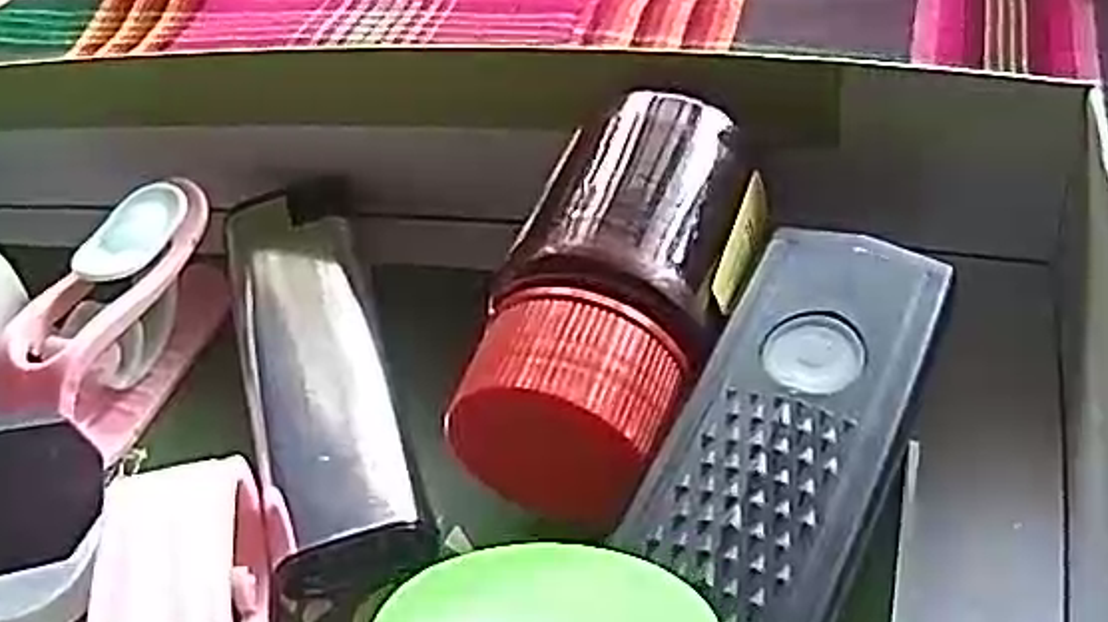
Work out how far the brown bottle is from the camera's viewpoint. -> Roughly 0.155 m
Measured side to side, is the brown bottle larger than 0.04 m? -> No
